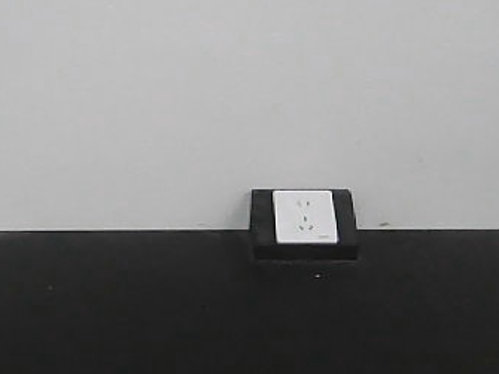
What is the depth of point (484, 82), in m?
1.025
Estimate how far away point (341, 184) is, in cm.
107.1
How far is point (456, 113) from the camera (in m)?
1.039
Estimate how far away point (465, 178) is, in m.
1.084
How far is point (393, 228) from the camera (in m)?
1.101
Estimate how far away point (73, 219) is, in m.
1.097
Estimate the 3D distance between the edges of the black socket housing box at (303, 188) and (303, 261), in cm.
10.8
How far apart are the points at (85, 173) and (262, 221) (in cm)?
26.6
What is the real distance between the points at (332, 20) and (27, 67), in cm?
41.5
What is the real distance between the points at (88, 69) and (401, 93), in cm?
43.4
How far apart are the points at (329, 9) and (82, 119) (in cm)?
36.9
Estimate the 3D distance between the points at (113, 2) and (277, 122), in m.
0.279
